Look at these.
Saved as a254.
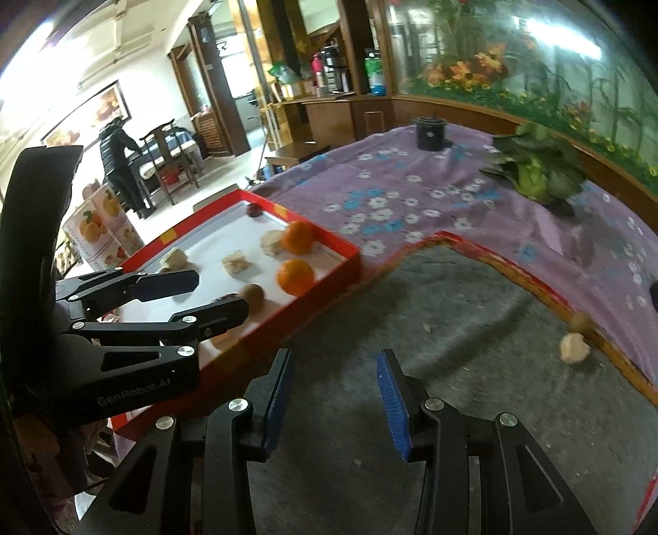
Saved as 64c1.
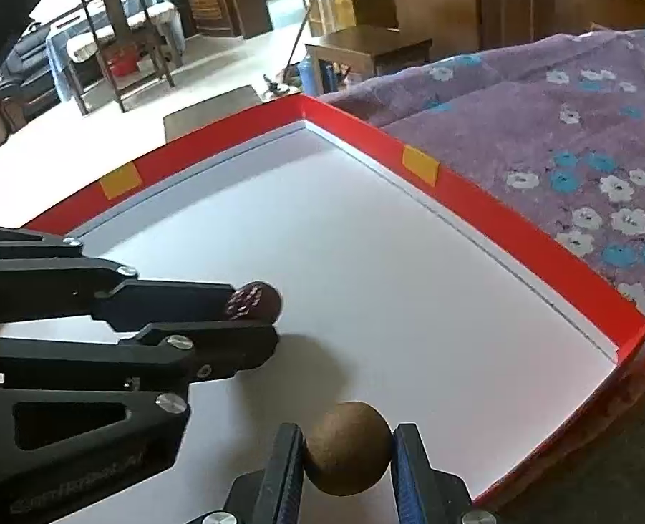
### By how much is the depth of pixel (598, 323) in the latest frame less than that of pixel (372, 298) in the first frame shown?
6.4 cm

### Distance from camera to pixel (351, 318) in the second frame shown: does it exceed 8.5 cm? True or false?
true

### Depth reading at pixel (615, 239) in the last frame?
19.3 cm

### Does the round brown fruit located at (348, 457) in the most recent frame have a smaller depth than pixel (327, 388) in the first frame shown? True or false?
true

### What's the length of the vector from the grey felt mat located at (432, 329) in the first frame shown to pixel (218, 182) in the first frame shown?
299.4 cm

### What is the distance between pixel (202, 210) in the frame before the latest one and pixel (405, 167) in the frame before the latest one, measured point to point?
33.0 cm

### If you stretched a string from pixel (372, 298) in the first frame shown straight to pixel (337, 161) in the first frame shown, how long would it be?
32.1 cm

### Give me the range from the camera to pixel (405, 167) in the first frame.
37.1 cm

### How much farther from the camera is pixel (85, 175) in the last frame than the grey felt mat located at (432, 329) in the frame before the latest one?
187.5 cm

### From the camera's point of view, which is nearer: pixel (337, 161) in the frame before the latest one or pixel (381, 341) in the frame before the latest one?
pixel (381, 341) in the frame before the latest one

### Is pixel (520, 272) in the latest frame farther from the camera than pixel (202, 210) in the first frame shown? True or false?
false

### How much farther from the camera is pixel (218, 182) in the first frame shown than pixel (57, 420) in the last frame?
243.8 cm

